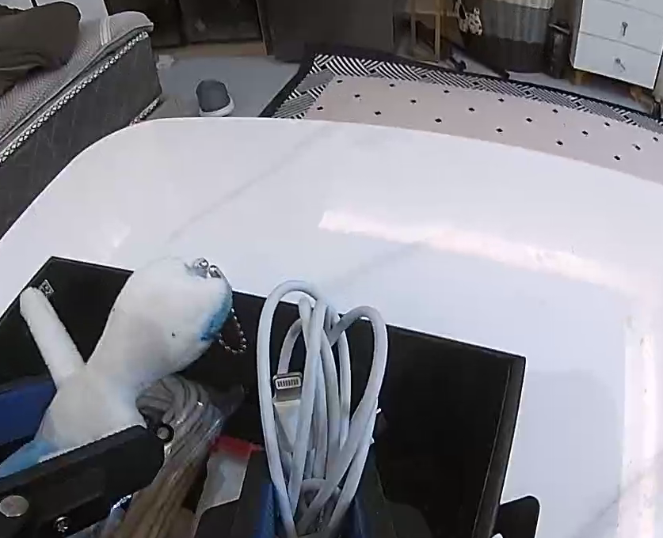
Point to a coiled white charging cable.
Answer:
(318, 403)

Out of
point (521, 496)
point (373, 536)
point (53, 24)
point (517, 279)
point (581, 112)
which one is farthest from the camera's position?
point (581, 112)

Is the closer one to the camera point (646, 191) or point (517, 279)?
point (517, 279)

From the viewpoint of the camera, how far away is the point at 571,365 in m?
0.190

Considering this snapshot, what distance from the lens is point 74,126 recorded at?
88.4 cm

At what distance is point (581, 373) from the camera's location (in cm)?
18.7

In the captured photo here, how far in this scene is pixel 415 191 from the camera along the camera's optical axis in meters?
0.276

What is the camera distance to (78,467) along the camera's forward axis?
0.301 feet

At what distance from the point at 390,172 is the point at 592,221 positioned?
0.403ft

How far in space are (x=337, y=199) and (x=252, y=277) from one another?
0.071m

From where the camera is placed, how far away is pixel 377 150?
12.17 inches

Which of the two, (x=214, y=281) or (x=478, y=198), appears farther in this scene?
(x=478, y=198)

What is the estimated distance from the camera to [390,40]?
170.3cm

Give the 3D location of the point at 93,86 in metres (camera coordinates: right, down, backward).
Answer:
(-0.501, -0.415, -0.913)

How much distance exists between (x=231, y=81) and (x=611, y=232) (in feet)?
5.680

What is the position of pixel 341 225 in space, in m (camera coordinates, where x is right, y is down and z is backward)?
(0.005, -0.024, -0.262)

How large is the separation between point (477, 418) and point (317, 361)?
0.175 feet

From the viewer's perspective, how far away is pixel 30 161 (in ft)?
2.572
